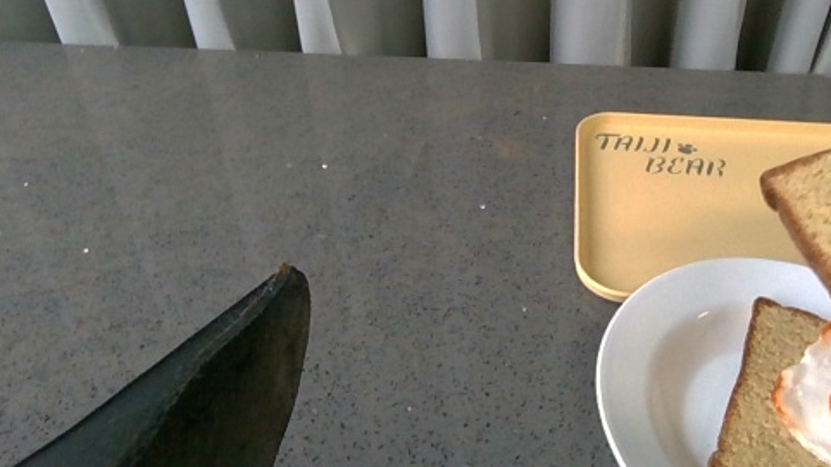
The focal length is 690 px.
Lateral avoidance of the yellow tray near (669, 197): which direction should the gripper move?
Left.
Which is it in the photo: is the yellow tray near (669, 197) up or down from the plate near (674, 340)?
Up.
In this image, should the gripper shift left or right to widen the gap between itself and the plate near (674, 340)?
Left.
